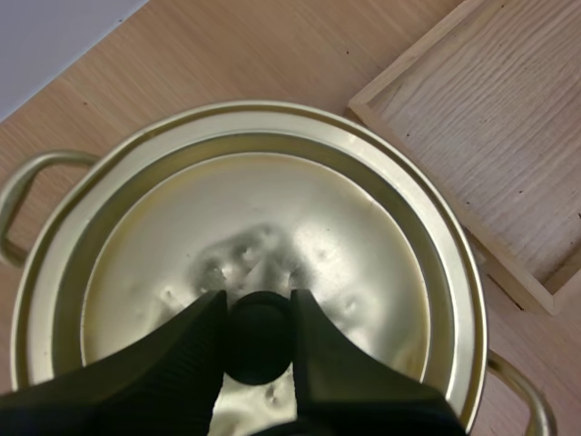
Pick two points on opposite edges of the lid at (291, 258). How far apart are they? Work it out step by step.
Real span ≈ 16.9 cm
Edges: (41, 235), (476, 275)
Span in pixels = √((476 - 41)² + (275 - 235)²) = 437 px
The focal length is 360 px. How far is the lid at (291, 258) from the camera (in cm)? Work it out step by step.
Depth = focal length × real span / span in pixels = 360 × 16.9 / 437 = 13.9 cm
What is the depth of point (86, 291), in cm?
14.2
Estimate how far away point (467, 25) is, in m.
0.220
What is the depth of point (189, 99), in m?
0.227
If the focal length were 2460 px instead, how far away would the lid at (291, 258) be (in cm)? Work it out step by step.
Depth = focal length × real span / span in pixels = 2460 × 16.9 / 437 = 95.1 cm
